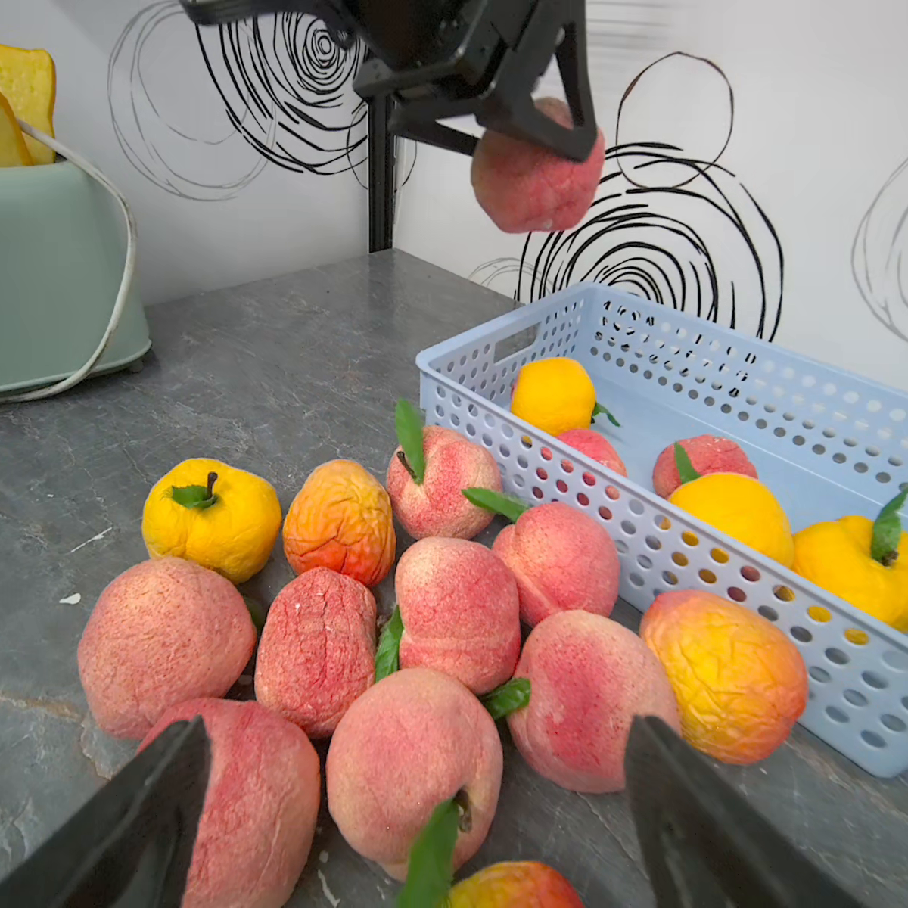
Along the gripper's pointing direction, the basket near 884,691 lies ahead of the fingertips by 95 millimetres.
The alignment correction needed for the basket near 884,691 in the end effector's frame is 205 millimetres right and 100 millimetres down.
